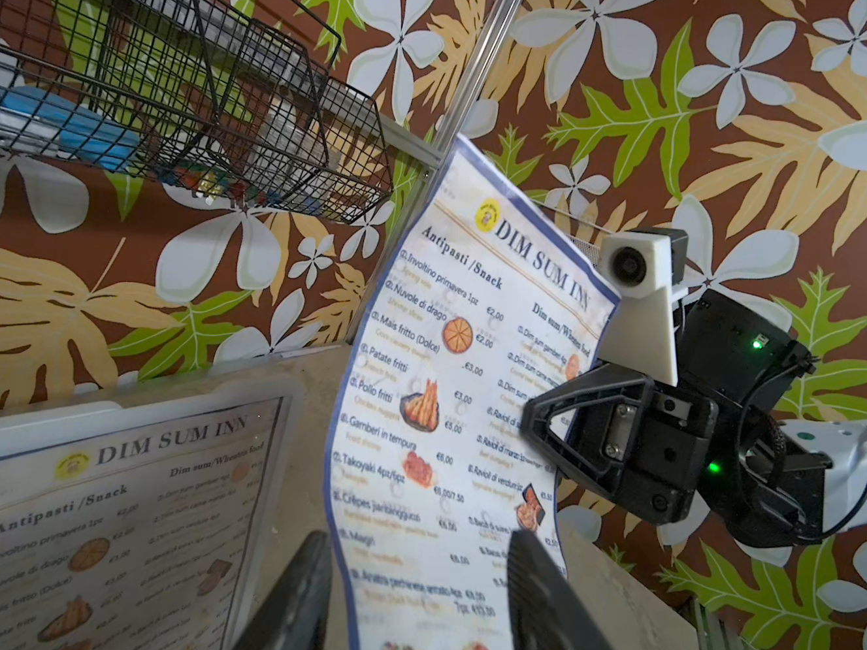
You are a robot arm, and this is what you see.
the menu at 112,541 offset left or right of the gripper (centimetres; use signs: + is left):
+15.3
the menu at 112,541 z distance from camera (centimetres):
21.4
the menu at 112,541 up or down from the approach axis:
down
